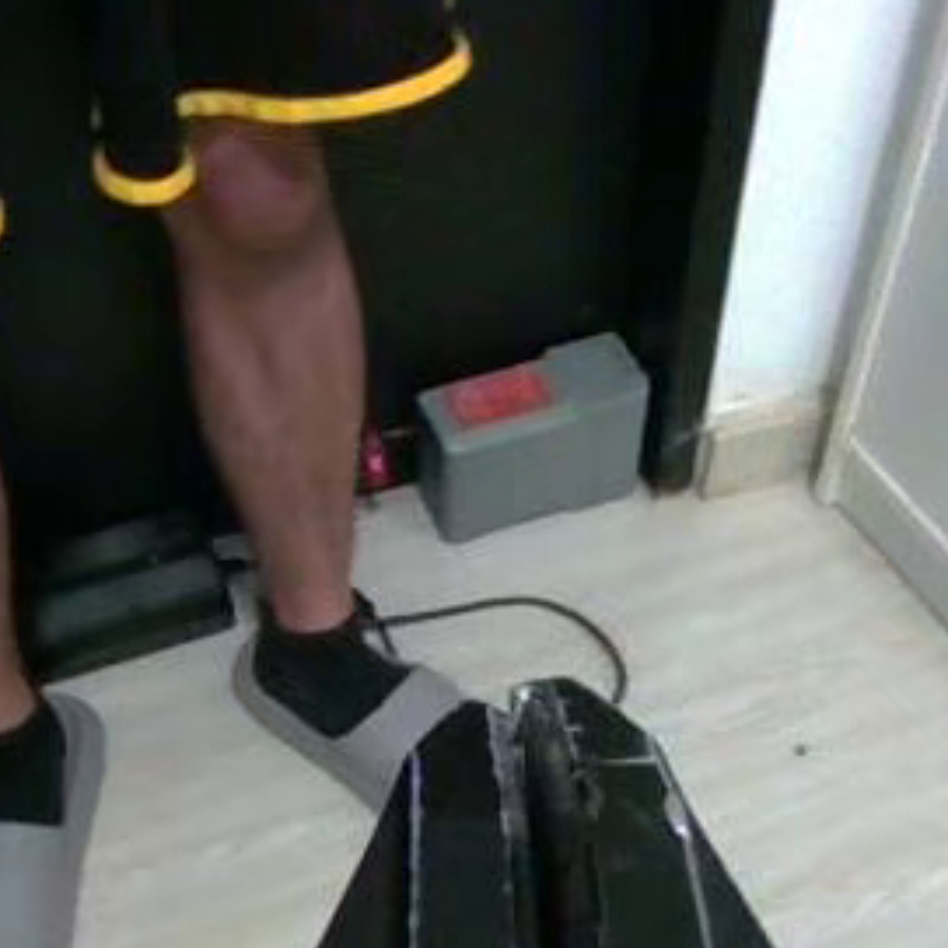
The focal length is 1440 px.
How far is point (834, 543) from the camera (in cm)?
115.5
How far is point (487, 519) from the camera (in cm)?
115.9
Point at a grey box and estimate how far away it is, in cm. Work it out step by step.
Position in the image: (522, 442)
Endpoints: (422, 467), (645, 407)
Apparent span = √((645 − 422)² + (467 − 407)²) = 231 px
Real span ≈ 17.9 cm
Depth = focal length × real span ÷ apparent span = 1440 × 17.9 ÷ 231 = 111.6 cm
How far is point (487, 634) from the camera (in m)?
1.111
